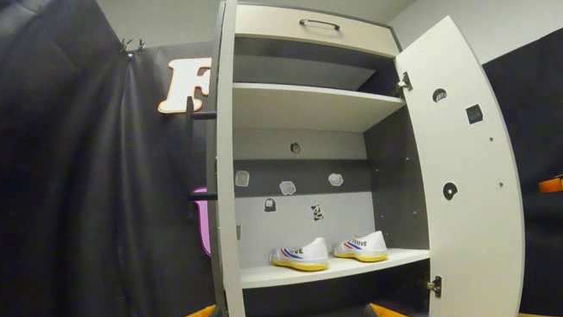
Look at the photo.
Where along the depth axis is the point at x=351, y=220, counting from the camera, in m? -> Looks like 1.000 m.
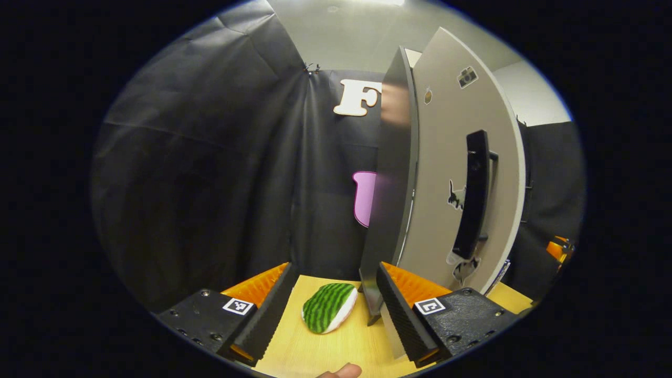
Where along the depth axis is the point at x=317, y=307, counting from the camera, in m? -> Looks like 0.370 m.
